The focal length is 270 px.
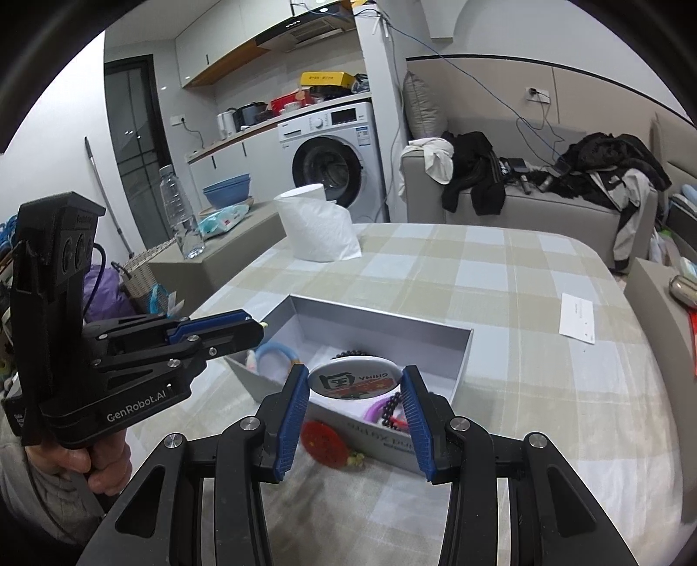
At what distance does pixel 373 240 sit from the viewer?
0.51 metres

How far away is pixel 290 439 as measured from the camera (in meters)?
0.08

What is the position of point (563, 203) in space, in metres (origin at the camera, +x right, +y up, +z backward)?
(0.889, 0.426, -0.843)

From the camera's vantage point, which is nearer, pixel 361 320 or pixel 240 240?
pixel 361 320

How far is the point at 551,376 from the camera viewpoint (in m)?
0.20

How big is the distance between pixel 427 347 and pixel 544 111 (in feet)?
6.17

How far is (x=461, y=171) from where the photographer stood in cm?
107.4

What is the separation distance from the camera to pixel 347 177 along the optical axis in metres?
1.41

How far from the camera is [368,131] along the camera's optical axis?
3.922ft

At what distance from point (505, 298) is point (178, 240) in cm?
61.8

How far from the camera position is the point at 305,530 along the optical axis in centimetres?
13.4

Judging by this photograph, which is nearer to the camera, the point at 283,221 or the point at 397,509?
the point at 397,509

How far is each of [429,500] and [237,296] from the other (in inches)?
15.67

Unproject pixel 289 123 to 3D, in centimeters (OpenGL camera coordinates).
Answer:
(-39.5, 105.3, -129.3)

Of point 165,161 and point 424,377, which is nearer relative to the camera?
point 424,377

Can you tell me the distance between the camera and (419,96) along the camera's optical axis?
3.531 feet

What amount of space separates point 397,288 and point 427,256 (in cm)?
10.0
